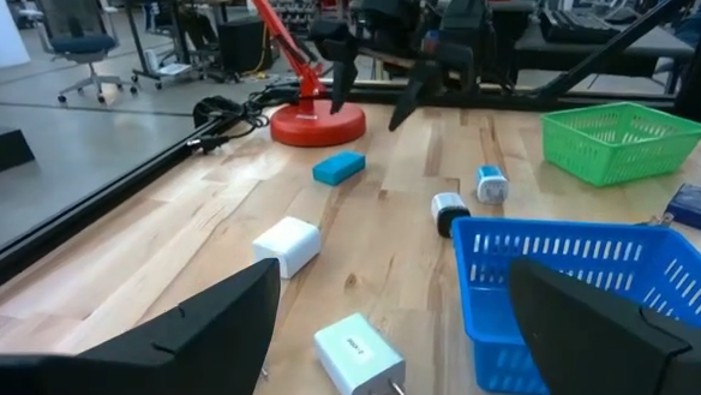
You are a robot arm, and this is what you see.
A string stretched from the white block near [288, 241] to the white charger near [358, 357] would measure 11.9 centimetres.
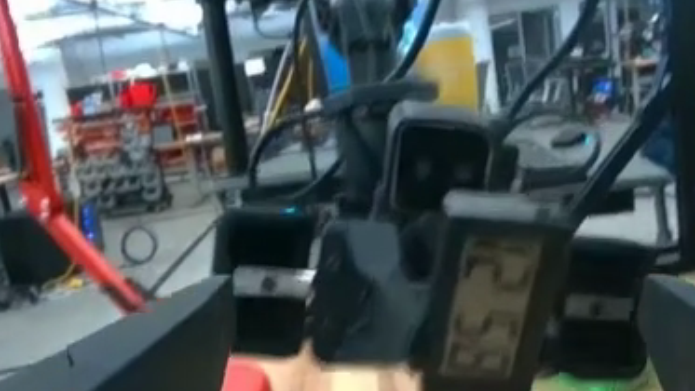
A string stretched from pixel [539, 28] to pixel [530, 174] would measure 365.9 centimetres.
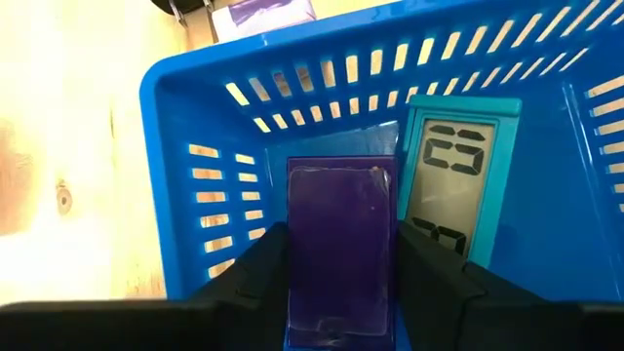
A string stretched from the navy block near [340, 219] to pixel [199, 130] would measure 4.9 centimetres.
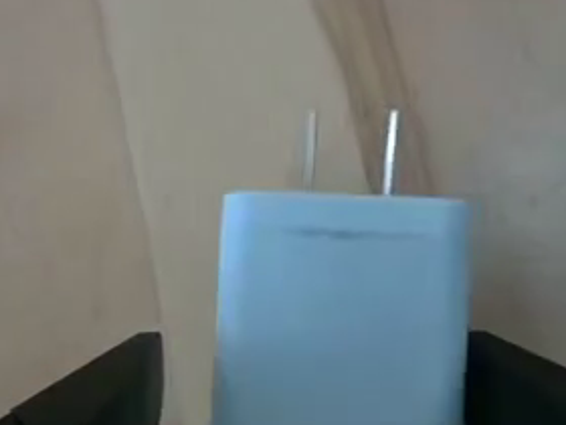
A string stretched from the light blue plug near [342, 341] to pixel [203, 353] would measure 3.9 centimetres.
